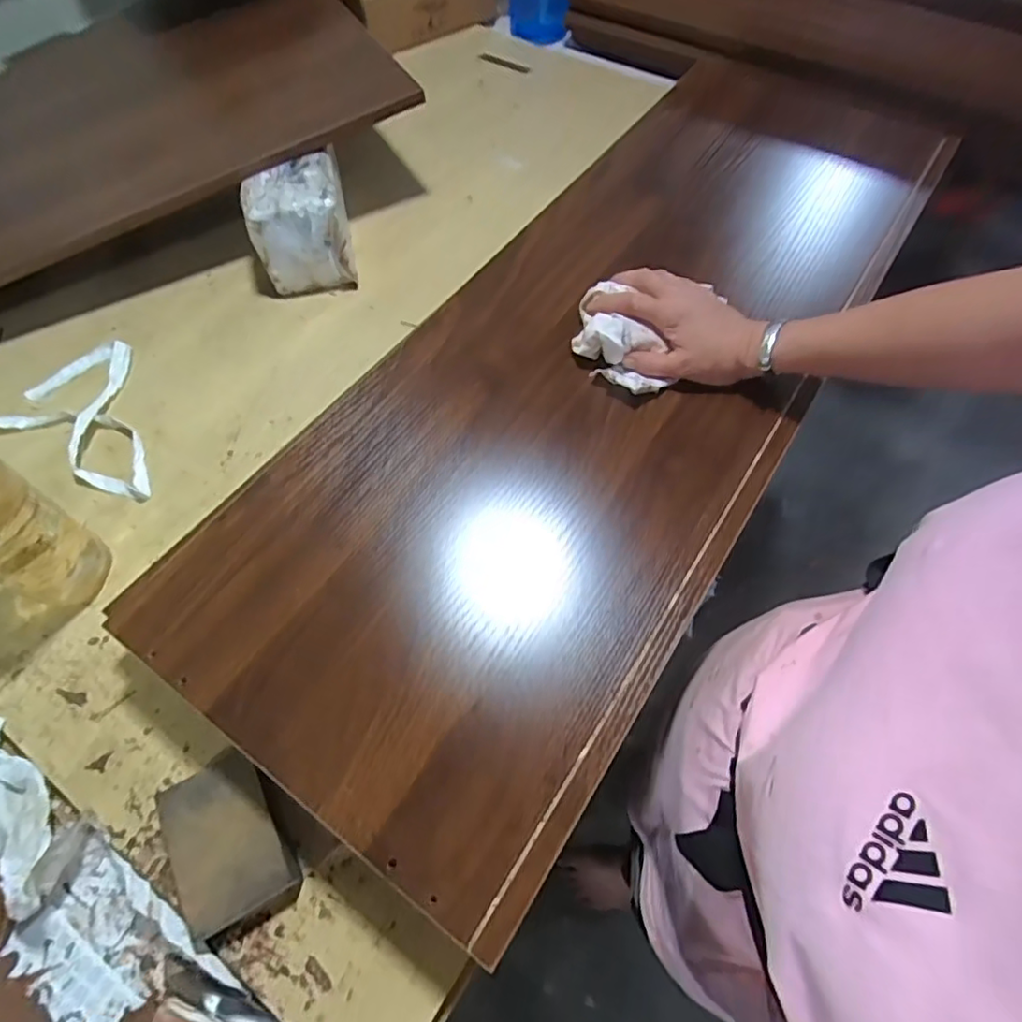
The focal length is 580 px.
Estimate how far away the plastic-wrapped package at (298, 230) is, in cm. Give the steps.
Edge pixels: (284, 162), (311, 293)
Real size ≈ 16.0 cm
Size in the image = √((311 − 284)² + (293 − 162)²) = 134 px
Depth = focal length × real size ÷ size in the image = 580 × 16.0 ÷ 134 = 69.3 cm
